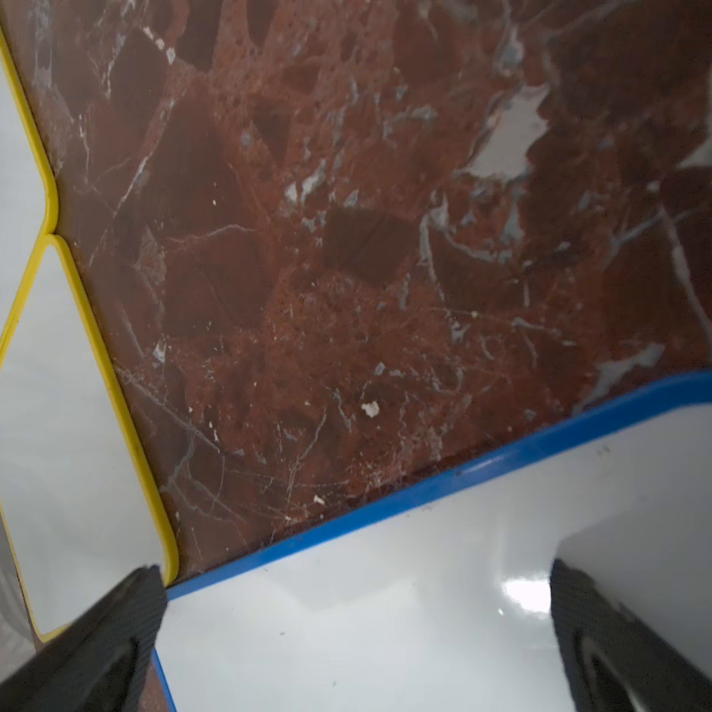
Operator: What is the Euclidean distance from the gripper fingertips to the blue-rimmed whiteboard at (388, 612)?
Robot: 4.7 cm
Operator: What is the remaining forward travel for the fingers to reach the yellow-rimmed whiteboard at (80, 502)?
Robot: 14.0 cm
Operator: distance left right from fingers to the yellow-rimmed whiteboard at (80, 502)?
Robot: left: 18.9 cm
